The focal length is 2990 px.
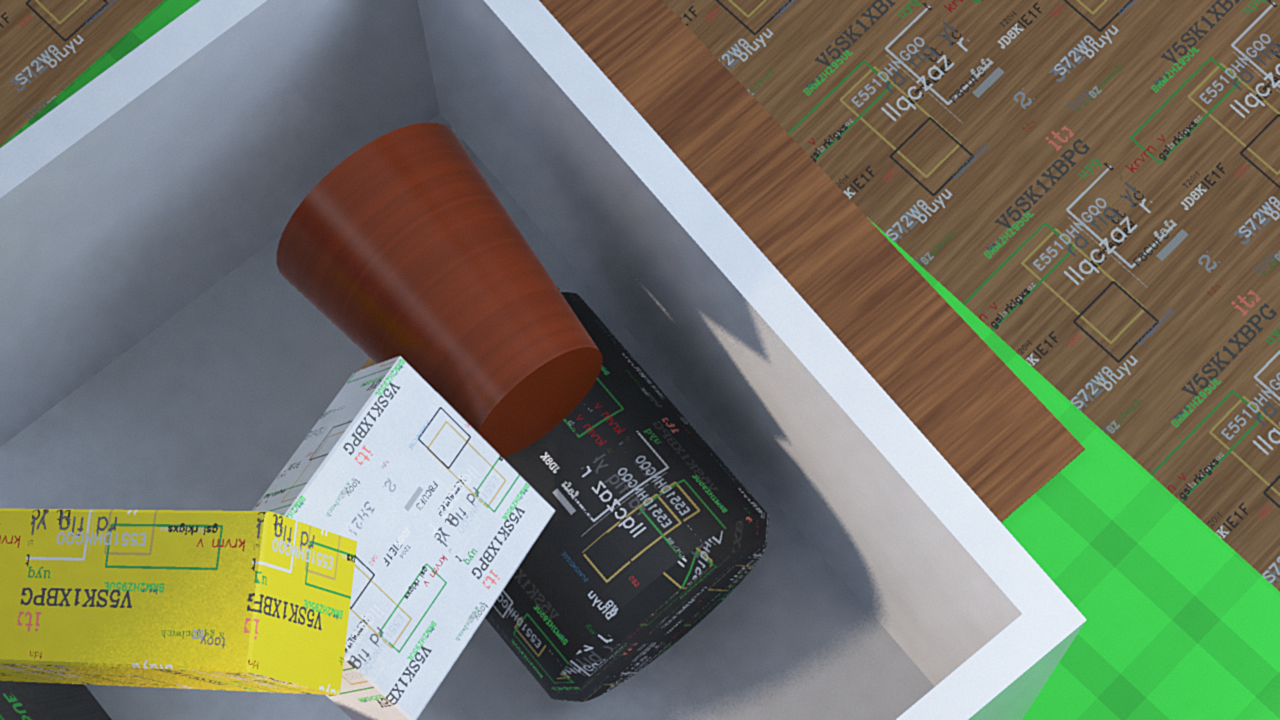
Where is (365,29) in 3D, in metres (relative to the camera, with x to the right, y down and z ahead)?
(-0.086, -0.103, 0.933)

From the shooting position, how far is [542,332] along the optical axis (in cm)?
86.1

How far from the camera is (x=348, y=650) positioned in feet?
2.693

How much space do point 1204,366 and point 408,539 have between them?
1.144 meters

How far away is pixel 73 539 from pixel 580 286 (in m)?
0.278

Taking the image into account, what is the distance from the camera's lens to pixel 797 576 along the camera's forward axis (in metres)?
0.987

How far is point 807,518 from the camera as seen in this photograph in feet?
3.177

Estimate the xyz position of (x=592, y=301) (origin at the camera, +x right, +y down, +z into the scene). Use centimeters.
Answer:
(-1.6, -2.0, 101.5)

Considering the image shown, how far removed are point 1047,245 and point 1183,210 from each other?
92 mm

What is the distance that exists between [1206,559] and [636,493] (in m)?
0.210

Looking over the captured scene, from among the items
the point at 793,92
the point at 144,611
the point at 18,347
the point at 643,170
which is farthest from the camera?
the point at 793,92

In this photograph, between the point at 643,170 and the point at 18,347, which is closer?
the point at 643,170

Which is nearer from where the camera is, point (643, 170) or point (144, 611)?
point (144, 611)

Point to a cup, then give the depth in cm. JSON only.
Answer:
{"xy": [441, 284], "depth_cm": 86.3}

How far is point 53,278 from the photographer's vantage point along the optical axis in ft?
3.021

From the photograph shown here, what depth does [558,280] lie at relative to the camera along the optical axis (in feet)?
3.337

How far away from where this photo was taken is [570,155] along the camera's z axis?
906 mm

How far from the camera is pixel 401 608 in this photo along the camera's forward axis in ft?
2.734
